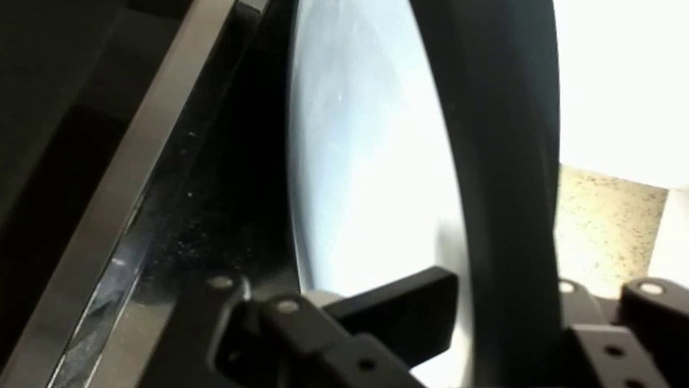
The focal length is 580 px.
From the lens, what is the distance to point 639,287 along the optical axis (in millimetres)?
124

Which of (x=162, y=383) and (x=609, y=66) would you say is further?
(x=609, y=66)

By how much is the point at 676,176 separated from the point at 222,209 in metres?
0.493

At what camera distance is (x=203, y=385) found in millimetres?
94

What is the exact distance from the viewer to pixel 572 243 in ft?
2.077

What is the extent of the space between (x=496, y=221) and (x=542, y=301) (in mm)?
18

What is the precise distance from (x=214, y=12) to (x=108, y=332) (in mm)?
162

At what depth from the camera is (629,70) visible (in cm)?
50.0

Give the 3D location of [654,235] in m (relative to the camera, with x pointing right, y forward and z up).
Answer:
(0.336, 0.622, -0.045)

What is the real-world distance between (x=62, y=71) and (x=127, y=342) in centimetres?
17.1

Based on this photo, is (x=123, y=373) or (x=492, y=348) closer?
(x=492, y=348)

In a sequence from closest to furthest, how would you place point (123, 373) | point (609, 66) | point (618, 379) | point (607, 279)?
point (618, 379) → point (123, 373) → point (609, 66) → point (607, 279)

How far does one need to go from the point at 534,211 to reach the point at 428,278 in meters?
0.034

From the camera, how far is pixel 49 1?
14.17 inches

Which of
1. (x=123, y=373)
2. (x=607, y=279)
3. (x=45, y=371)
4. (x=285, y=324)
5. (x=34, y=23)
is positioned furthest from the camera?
(x=607, y=279)

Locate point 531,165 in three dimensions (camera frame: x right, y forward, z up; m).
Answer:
(0.034, 0.105, 0.005)

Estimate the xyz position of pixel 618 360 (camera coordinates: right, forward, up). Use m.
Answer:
(0.045, 0.094, -0.027)

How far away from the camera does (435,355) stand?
9.6cm

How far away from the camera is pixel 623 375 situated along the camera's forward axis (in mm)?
90

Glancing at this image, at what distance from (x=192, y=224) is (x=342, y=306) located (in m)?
0.225

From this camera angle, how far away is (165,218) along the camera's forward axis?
294 mm

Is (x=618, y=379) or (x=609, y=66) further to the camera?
(x=609, y=66)

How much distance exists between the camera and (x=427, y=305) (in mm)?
126
